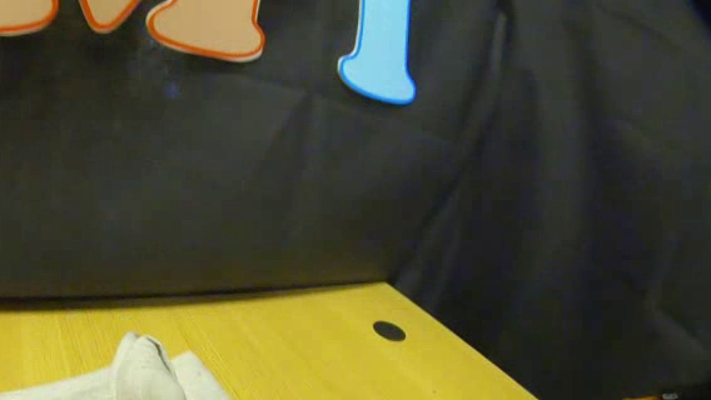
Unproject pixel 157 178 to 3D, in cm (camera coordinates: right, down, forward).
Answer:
(-19.4, -2.9, 36.3)

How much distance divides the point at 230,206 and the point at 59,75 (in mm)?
249

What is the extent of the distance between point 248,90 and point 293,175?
134mm

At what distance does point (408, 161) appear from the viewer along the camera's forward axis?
65.9cm

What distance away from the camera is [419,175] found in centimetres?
69.3

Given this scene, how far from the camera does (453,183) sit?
0.786 meters

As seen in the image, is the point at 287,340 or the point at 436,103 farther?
the point at 436,103

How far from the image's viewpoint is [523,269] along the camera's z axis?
0.823 m

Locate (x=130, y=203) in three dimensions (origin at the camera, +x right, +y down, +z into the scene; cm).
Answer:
(-21.9, -0.1, 35.0)

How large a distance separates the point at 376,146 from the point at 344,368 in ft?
1.124

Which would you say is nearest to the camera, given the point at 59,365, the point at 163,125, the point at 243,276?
the point at 59,365

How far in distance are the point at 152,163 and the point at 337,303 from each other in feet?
1.239

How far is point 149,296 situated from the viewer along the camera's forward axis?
422 millimetres

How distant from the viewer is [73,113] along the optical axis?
0.280m

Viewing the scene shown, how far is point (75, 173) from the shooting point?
298mm

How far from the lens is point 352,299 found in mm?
637

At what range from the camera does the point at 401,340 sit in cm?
55.4

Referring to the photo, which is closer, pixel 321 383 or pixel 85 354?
pixel 85 354

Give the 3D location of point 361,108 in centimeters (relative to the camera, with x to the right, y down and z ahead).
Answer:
(1.5, -14.1, 54.4)

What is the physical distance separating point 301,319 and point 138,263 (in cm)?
23.6

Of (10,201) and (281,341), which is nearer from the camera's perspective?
(10,201)

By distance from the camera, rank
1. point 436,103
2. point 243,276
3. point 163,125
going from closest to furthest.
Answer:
1. point 163,125
2. point 243,276
3. point 436,103

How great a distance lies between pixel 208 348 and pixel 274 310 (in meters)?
0.143
